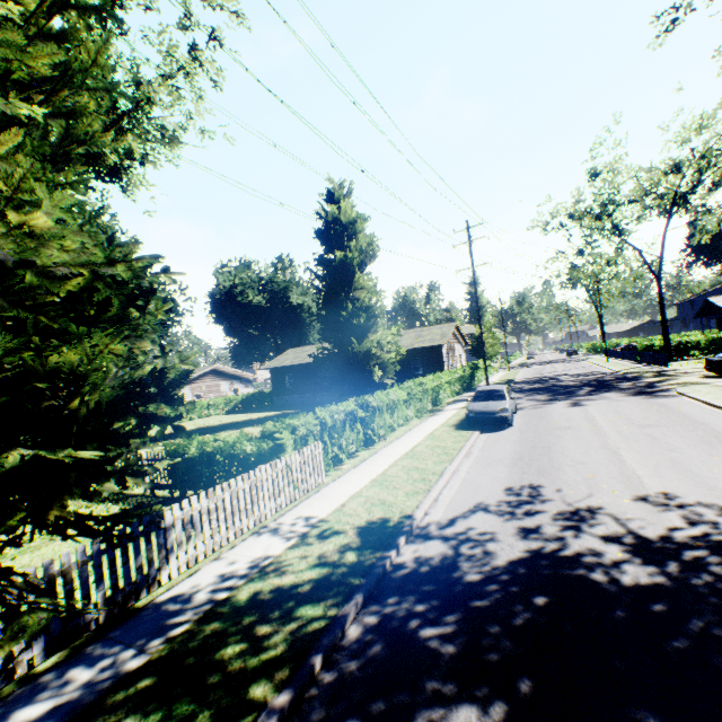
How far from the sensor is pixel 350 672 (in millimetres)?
4062

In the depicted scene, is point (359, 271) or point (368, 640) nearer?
point (368, 640)

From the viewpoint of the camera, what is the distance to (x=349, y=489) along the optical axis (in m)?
9.91

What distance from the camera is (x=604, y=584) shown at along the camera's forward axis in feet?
16.3

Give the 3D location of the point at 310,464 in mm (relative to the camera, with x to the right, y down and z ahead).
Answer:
(-1448, 2978, 10414)

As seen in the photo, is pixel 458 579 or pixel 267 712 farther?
pixel 458 579

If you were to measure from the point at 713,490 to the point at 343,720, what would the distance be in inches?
330

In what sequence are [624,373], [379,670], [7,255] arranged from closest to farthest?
[379,670]
[7,255]
[624,373]

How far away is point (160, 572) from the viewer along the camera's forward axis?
6.23 meters

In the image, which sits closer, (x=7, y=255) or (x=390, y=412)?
(x=7, y=255)

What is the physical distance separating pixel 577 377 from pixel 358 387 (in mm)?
20124

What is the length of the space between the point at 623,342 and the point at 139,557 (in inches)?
3316

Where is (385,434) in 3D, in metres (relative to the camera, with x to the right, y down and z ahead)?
(1.08, 3.28, 16.03)

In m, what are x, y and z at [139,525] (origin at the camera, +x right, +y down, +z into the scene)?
(-3.69, 2.73, 6.00)

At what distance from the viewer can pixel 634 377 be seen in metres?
27.7

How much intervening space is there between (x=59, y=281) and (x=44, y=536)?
8704mm

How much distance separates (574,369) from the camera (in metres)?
42.6

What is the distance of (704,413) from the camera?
13938 millimetres

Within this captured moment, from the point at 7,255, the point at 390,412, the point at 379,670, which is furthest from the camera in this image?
the point at 390,412

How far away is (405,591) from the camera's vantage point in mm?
5371

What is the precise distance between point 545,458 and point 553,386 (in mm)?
20209

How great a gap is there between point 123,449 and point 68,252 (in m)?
2.74

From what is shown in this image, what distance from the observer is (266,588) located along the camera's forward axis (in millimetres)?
5691
